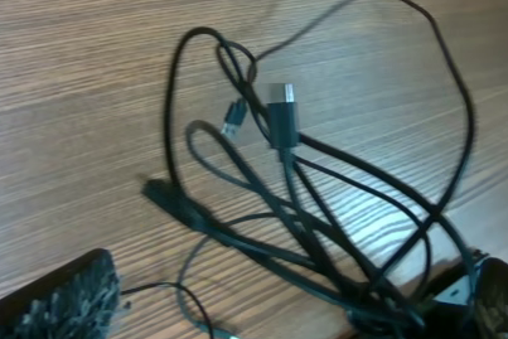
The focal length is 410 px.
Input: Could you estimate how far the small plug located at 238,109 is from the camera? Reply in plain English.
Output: 37.8 cm or so.
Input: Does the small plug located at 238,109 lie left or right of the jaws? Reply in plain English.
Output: My answer: left.
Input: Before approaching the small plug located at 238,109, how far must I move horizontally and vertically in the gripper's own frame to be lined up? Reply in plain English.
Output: The gripper should go 5.8 cm to the left and 7.7 cm down.
